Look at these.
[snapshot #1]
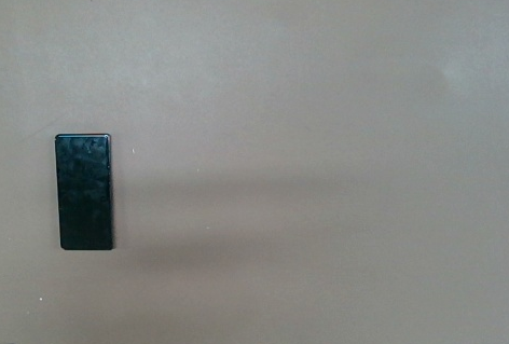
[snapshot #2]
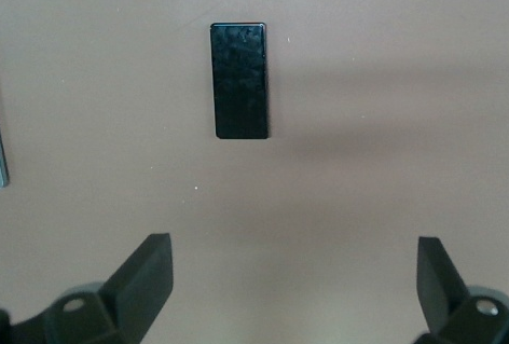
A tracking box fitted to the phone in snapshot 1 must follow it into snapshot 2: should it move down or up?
Up.
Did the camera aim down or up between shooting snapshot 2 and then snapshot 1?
Up.
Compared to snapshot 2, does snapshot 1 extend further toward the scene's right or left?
Right.
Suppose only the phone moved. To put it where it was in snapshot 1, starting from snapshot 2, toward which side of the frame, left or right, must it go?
Left.
